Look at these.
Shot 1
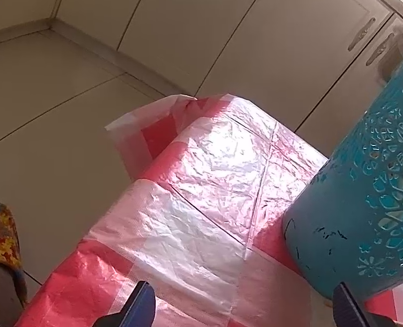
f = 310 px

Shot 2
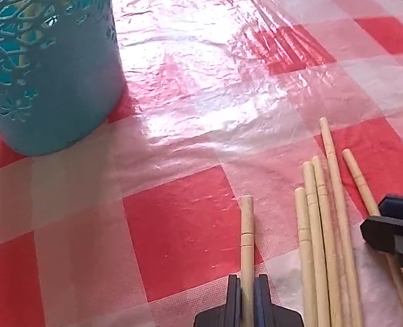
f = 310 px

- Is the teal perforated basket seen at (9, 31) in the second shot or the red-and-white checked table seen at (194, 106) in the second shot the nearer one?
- The closer one is the teal perforated basket.
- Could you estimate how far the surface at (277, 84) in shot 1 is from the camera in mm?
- Roughly 1007 mm.
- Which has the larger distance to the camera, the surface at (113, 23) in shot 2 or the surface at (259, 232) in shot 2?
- The more distant is the surface at (113, 23) in shot 2.
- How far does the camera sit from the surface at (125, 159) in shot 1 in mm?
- About 388 mm from the camera.
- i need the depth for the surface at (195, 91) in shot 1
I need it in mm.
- Its depth is about 1122 mm.
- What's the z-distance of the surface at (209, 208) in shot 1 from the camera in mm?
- 195 mm or so.
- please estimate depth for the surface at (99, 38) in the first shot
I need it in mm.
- Its depth is about 1129 mm.
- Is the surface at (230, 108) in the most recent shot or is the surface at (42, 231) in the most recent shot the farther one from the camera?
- The surface at (230, 108) in the most recent shot, by depth.
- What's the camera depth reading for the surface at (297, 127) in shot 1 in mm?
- 1049 mm.
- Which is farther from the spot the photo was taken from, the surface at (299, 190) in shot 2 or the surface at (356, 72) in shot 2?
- The surface at (356, 72) in shot 2 sits farther back.
